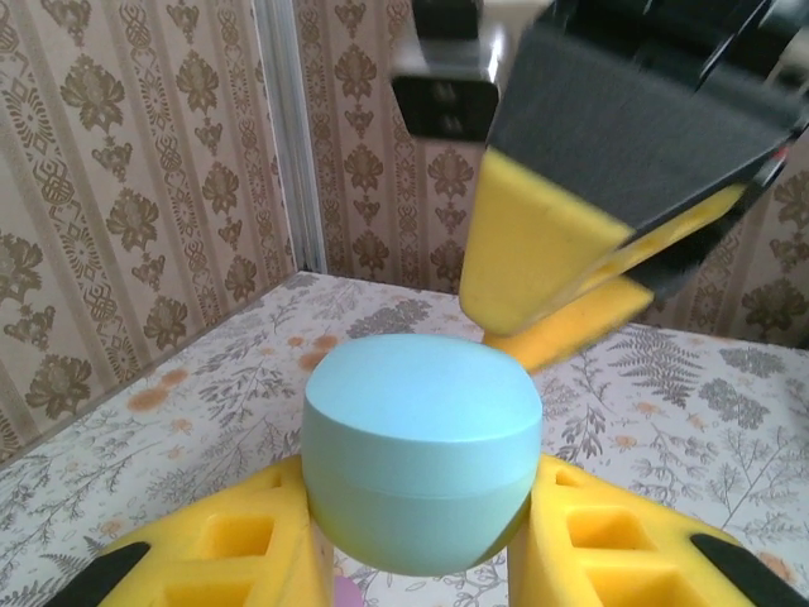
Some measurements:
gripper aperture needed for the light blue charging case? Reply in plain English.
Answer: The light blue charging case measures 3.6 centimeters across.
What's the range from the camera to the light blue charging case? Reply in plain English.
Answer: By my estimate, the light blue charging case is 6.6 centimeters from the camera.
